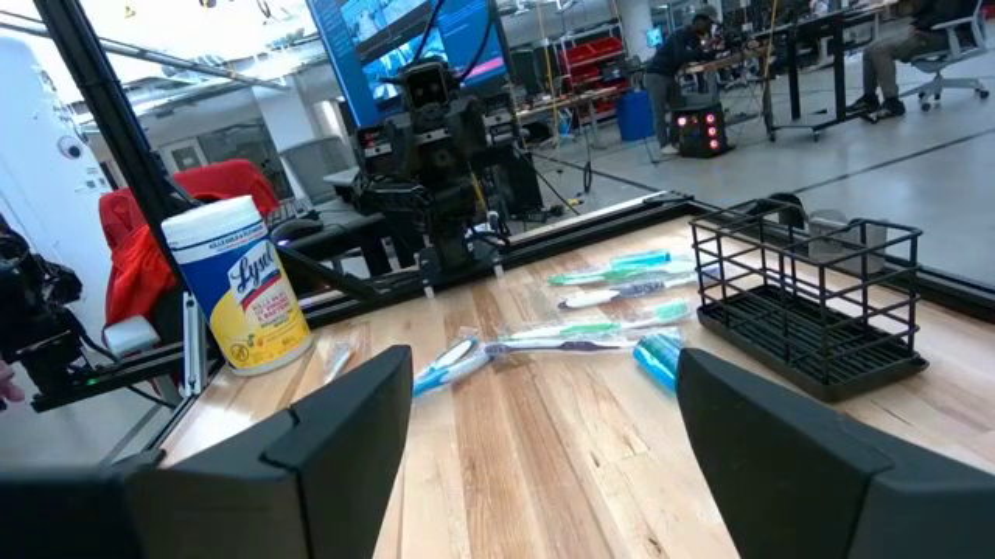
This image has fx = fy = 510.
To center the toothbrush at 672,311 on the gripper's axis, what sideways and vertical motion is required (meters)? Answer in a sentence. The alignment correction needed for the toothbrush at 672,311 in the gripper's frame is 0.16 meters right and 0.15 meters down.
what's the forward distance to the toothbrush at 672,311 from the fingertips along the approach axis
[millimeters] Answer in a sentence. The fingertips would come level with the toothbrush at 672,311 after a forward move of 366 millimeters.
